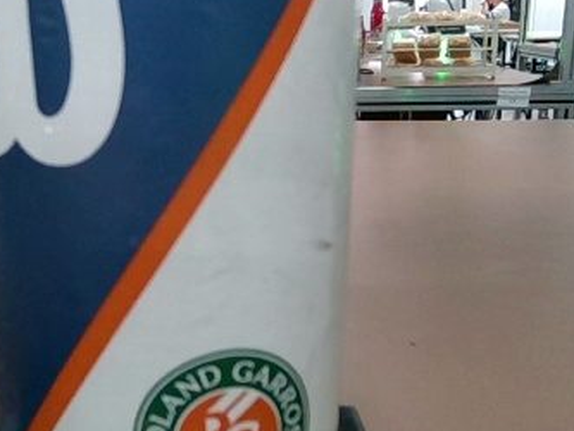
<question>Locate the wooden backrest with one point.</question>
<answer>Not found</answer>
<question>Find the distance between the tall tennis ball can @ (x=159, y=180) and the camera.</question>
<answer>Around 92 mm</answer>
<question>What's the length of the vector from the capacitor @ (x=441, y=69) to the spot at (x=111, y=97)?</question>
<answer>Not in view</answer>
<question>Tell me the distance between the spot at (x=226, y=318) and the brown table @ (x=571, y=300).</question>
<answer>Around 391 mm</answer>
